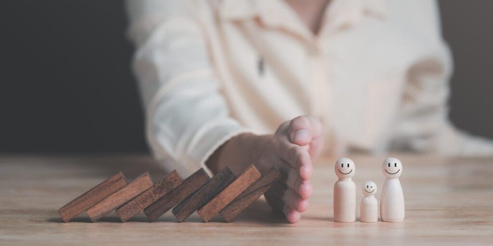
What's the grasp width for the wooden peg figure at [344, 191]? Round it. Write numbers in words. Two centimetres.
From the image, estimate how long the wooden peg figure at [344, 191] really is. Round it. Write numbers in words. Six centimetres.
